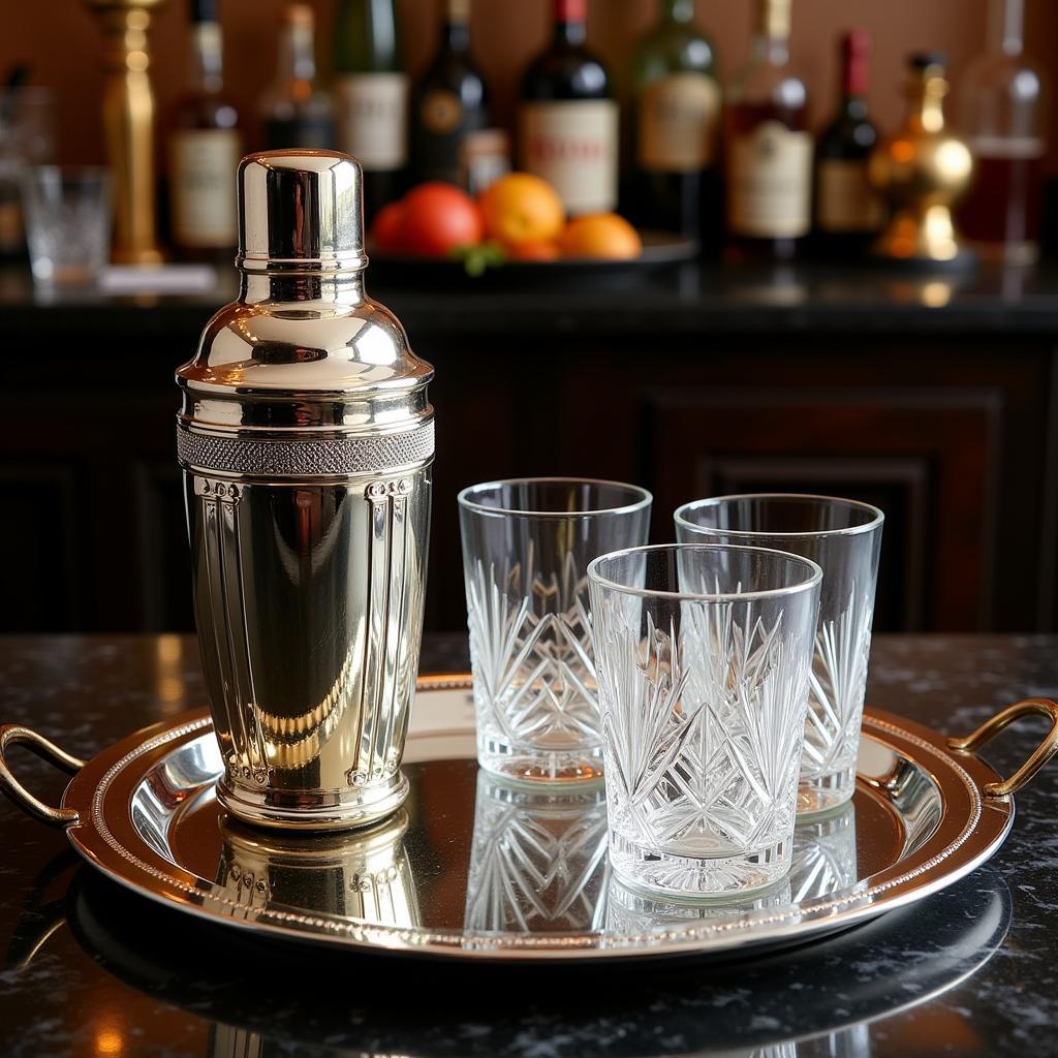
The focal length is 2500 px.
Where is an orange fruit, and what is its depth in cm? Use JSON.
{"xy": [522, 210], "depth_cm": 183.0}
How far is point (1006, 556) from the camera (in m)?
1.812
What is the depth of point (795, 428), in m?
1.768
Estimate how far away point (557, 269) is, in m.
1.778
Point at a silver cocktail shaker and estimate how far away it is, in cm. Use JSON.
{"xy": [309, 504], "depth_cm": 89.3}
